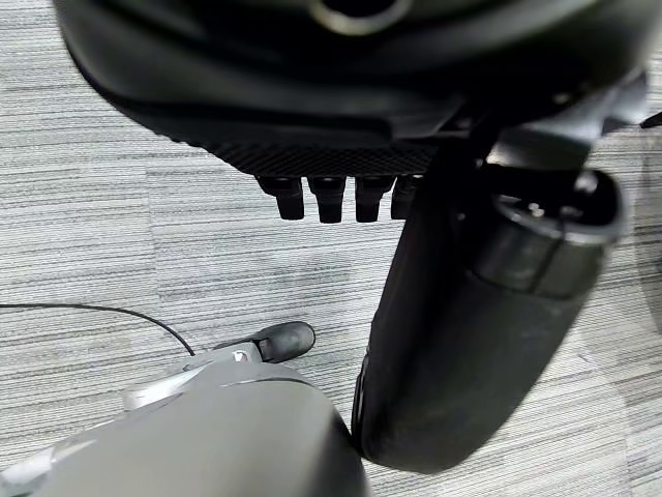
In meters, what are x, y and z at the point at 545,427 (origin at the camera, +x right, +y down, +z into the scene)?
(0.427, 0.360, 0.693)

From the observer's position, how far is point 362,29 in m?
0.04

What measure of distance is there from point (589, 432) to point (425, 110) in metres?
0.94

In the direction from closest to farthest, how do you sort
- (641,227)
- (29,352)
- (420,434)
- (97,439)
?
(420,434), (97,439), (29,352), (641,227)

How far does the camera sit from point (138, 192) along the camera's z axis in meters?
0.59

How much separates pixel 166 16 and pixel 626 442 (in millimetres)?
1053

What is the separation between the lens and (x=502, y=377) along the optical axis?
0.166ft

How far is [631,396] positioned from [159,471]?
1.01 metres

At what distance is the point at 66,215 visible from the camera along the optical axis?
22.00 inches

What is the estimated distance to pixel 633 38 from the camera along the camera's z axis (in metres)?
0.04

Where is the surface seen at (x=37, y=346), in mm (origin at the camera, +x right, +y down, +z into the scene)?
(-536, 144, 534)

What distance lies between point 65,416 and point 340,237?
0.57 m

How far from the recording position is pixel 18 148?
21.75 inches

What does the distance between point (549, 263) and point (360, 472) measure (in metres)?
0.09

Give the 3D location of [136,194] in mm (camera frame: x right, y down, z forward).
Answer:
(-397, -126, 585)

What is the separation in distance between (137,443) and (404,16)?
11.4 centimetres

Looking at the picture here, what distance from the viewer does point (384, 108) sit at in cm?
5.2

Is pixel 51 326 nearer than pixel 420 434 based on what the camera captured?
No

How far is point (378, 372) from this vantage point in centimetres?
7.0

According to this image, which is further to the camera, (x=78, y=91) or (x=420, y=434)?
(x=78, y=91)

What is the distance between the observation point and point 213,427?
0.308 ft

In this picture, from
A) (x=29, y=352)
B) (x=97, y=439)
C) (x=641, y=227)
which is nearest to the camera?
(x=97, y=439)

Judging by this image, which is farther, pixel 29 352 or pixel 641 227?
pixel 641 227
